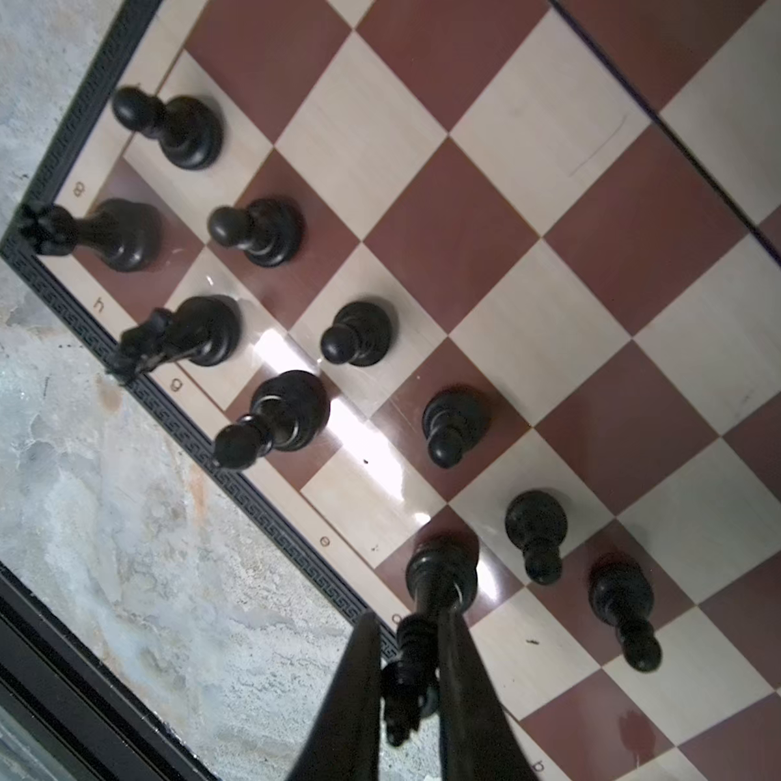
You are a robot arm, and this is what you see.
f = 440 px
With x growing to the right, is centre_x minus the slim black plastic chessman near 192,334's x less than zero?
no
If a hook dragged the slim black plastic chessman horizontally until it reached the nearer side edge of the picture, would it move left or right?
left
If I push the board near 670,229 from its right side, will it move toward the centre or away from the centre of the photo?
toward the centre
